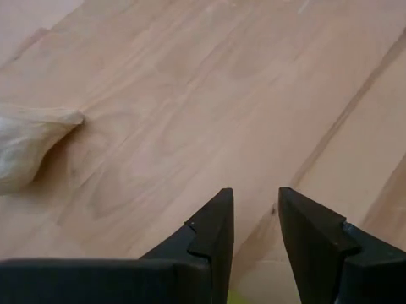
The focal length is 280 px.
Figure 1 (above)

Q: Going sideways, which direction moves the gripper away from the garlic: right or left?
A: Right.
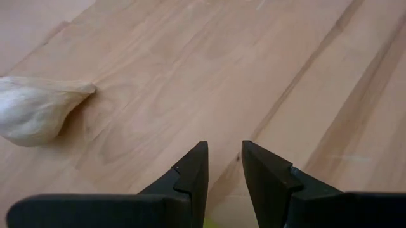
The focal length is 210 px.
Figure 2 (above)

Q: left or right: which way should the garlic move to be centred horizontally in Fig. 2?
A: Right.
